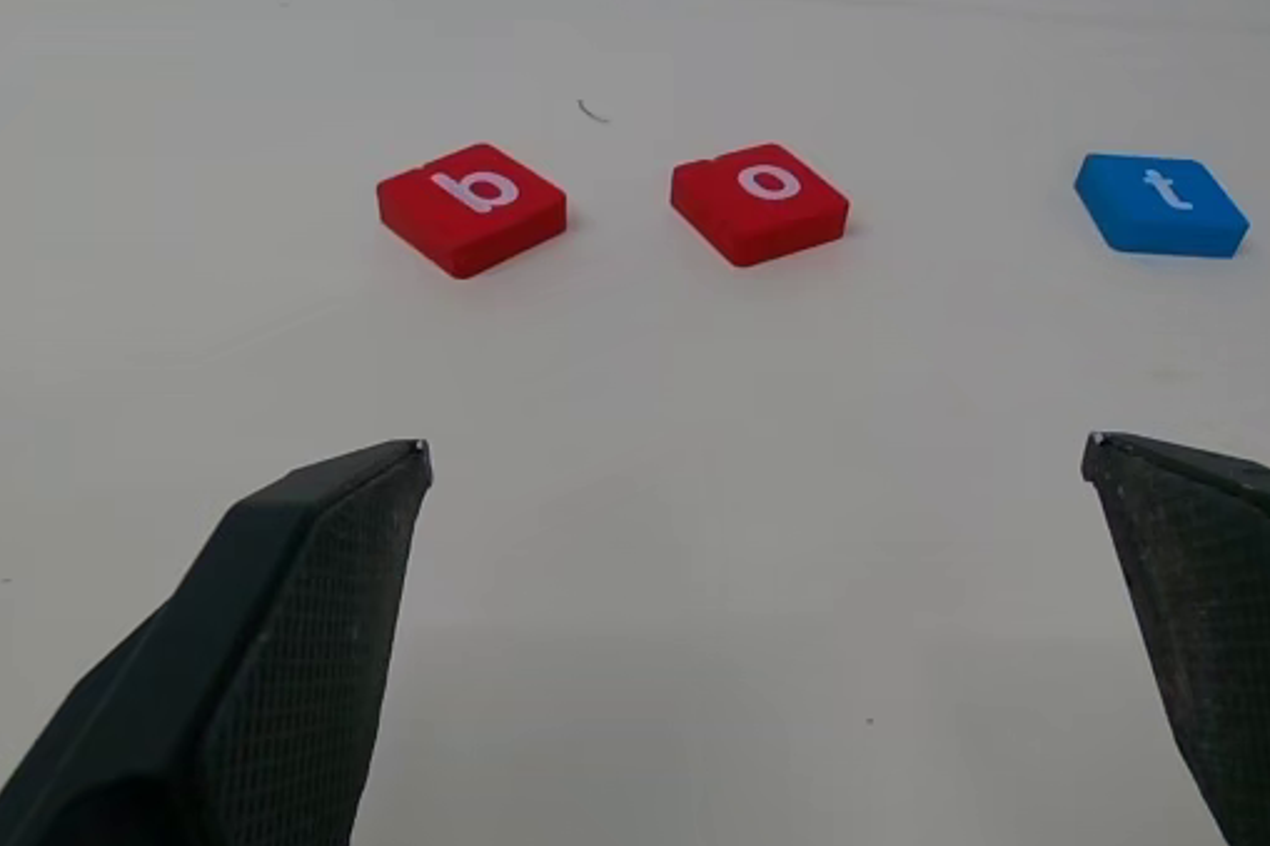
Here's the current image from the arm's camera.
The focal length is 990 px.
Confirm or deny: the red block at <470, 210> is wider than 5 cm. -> no
